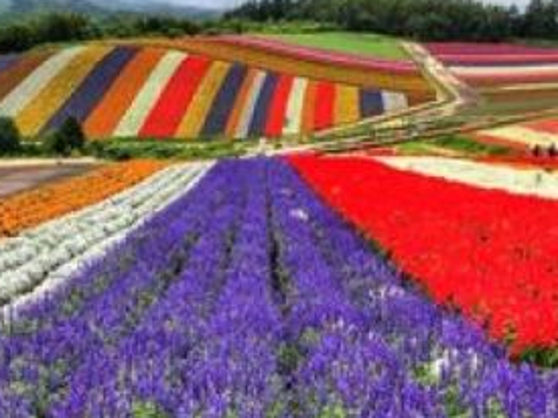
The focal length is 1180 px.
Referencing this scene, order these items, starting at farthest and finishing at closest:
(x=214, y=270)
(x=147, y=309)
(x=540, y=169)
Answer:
(x=540, y=169) → (x=214, y=270) → (x=147, y=309)

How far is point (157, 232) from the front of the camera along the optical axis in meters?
23.2

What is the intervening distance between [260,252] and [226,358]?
30.1 ft

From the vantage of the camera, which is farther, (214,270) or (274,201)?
(274,201)

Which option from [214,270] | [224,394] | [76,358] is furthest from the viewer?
[214,270]

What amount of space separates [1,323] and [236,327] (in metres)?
2.65

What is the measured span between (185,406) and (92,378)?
1430mm

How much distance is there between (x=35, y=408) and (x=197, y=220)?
55.2ft

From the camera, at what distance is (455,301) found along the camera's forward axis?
1305 centimetres

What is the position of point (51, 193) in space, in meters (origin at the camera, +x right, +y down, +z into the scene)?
(-7.66, -0.51, 39.46)

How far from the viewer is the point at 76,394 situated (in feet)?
29.2

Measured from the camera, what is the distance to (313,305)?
13520 millimetres

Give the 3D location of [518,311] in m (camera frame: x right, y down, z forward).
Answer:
(2.27, 0.98, 11.45)

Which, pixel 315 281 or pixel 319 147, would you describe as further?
pixel 319 147

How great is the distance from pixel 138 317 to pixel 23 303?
2.80 meters

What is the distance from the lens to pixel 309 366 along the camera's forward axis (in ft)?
33.2

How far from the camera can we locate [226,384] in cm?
926

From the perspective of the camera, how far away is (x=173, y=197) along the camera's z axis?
117 feet

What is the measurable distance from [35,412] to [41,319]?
404 centimetres

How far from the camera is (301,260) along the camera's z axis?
17.8m

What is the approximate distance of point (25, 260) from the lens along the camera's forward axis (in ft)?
68.6

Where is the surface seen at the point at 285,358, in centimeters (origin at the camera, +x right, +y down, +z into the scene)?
(6, 147, 1169)

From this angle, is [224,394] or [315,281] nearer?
[224,394]
